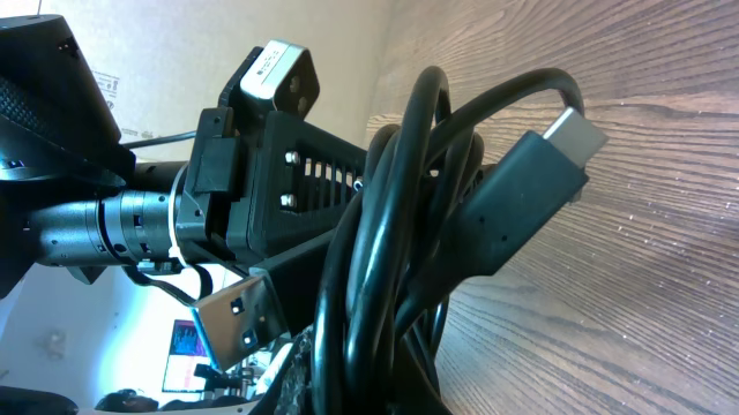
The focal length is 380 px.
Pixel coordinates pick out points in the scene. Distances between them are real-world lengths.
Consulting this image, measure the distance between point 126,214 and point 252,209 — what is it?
0.071 meters

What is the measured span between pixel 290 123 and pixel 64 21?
0.105m

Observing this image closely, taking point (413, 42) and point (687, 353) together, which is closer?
point (687, 353)

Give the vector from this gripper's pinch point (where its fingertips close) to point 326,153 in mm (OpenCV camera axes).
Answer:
(-19, -59, 80)

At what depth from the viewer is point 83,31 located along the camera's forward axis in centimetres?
73.0

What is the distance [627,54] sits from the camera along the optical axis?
28.2 cm

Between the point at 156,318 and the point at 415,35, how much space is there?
354.9cm

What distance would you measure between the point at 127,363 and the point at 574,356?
4042 millimetres

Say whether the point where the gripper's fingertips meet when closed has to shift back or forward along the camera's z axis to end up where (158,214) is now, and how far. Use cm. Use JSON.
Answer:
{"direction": "forward", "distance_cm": 8.1}

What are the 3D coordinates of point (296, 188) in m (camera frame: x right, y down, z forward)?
(-0.032, -0.008, 0.169)

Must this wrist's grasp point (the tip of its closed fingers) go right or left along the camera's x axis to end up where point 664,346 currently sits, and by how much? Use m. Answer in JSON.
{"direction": "right", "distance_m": 0.179}

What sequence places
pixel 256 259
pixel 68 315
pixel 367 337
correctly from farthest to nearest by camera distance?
pixel 68 315 > pixel 256 259 > pixel 367 337

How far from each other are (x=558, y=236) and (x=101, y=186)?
0.319 m

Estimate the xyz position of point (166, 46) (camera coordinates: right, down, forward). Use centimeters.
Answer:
(-41.7, -33.2, 77.6)

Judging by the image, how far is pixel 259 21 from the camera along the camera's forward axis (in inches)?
32.30

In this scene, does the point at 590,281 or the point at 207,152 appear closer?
the point at 207,152

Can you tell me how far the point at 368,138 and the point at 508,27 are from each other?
0.468 meters

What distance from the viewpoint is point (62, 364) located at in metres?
3.199

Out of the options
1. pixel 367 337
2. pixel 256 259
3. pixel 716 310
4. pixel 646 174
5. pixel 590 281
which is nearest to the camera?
pixel 367 337

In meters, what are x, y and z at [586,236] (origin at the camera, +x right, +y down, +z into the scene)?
(0.168, 0.024, 0.287)

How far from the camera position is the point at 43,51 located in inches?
5.87

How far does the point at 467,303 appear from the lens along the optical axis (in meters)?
0.410

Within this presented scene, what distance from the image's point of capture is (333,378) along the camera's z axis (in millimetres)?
66

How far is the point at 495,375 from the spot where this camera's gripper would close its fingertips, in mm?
307

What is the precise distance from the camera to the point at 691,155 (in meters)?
0.229

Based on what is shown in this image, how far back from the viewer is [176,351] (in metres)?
2.805

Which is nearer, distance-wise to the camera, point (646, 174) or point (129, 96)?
point (646, 174)
